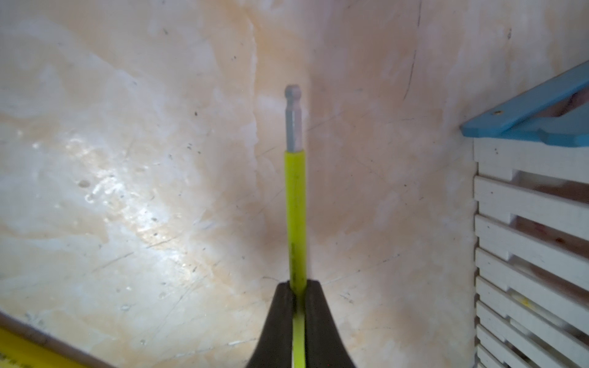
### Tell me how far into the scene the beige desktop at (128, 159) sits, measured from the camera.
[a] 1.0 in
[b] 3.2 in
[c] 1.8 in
b

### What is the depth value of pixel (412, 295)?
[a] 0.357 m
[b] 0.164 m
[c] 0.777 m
b

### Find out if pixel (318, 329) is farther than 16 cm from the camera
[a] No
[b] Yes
a

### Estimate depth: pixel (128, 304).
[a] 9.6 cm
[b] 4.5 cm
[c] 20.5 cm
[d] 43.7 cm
a

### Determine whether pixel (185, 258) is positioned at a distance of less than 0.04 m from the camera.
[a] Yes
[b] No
b

